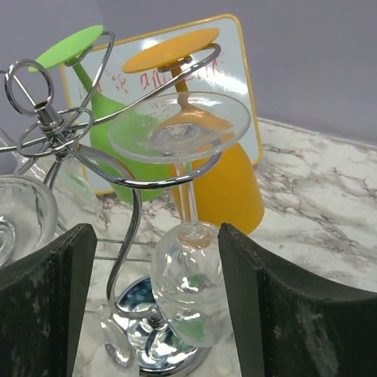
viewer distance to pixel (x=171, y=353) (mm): 373
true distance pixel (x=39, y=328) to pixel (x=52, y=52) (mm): 269
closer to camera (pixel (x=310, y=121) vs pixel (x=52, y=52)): pixel (x=52, y=52)
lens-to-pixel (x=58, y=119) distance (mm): 199
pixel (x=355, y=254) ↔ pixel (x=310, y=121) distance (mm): 324
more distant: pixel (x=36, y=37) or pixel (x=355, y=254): pixel (x=36, y=37)
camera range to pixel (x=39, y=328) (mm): 83
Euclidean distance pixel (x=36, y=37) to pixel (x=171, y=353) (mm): 773
